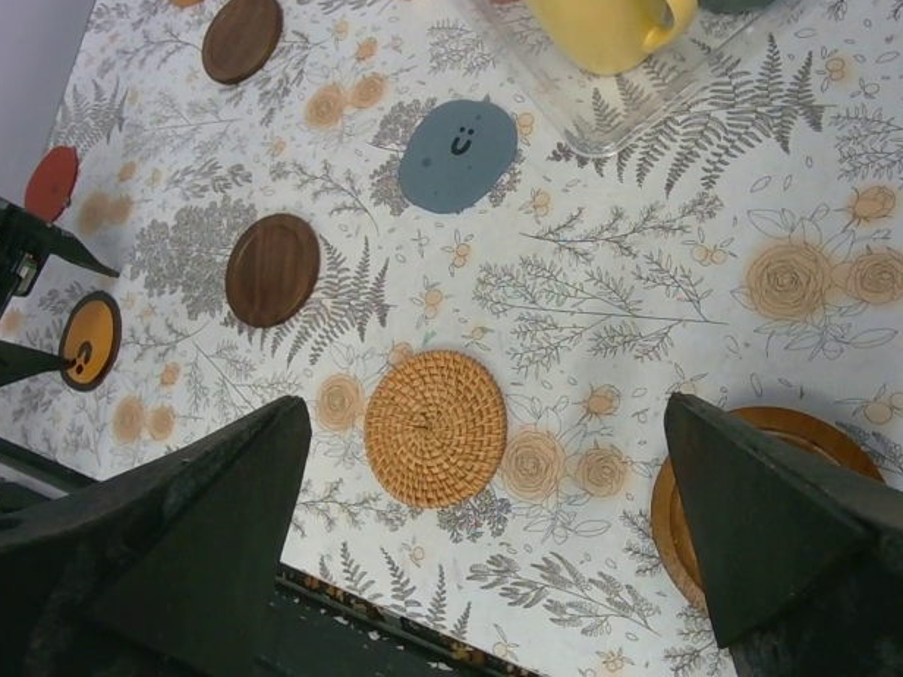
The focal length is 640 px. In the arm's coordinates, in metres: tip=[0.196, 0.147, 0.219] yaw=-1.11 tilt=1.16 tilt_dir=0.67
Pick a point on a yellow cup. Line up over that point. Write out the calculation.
Yellow cup: at (598, 10)
Spot straight below the gripper: (663, 453)
Error right in the image ≈ -0.005 m
Error up in the image ≈ 0.226 m
Image right, in the arm's axes = (cos(yaw), sin(yaw)) = (cos(-1.11), sin(-1.11)) = (0.445, -0.896)
Image up, in the arm's axes = (-sin(yaw), cos(yaw)) = (0.896, 0.445)
Move = error right × image right + error up × image up = -0.005 × (0.445, -0.896) + 0.226 × (0.896, 0.445) = (0.200, 0.105) m
Goal = tip + move = (0.196, 0.147) + (0.200, 0.105) = (0.396, 0.252) m
Length of the move = √(0.200² + 0.105²) = 0.226 m
Already lined up (within 0.02 m)? 0.226 ≥ 0.02, so no
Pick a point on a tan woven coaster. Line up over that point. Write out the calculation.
Tan woven coaster: at (434, 428)
Spot straight below the gripper: (663, 453)
Error right in the image ≈ -0.138 m
Error up in the image ≈ 0.018 m
Image right, in the arm's axes = (cos(yaw), sin(yaw)) = (cos(-1.11), sin(-1.11)) = (0.445, -0.896)
Image up, in the arm's axes = (-sin(yaw), cos(yaw)) = (0.896, 0.445)
Move = error right × image right + error up × image up = -0.138 × (0.445, -0.896) + 0.018 × (0.896, 0.445) = (-0.045, 0.132) m
Goal = tip + move = (0.196, 0.147) + (-0.045, 0.132) = (0.151, 0.279) m
Length of the move = √((-0.045)² + 0.132²) = 0.139 m
Already lined up (within 0.02 m)? 0.139 ≥ 0.02, so no
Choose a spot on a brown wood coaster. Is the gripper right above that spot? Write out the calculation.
Brown wood coaster: at (274, 258)
Spot straight below the gripper: (663, 453)
Error right in the image ≈ -0.278 m
Error up in the image ≈ 0.153 m
Image right, in the arm's axes = (cos(yaw), sin(yaw)) = (cos(-1.11), sin(-1.11)) = (0.445, -0.896)
Image up, in the arm's axes = (-sin(yaw), cos(yaw)) = (0.896, 0.445)
Move = error right × image right + error up × image up = -0.278 × (0.445, -0.896) + 0.153 × (0.896, 0.445) = (0.013, 0.317) m
Goal = tip + move = (0.196, 0.147) + (0.013, 0.317) = (0.209, 0.464) m
Length of the move = √(0.013² + 0.317²) = 0.317 m
Lined up (within 0.02 m)? 0.317 ≥ 0.02, so no
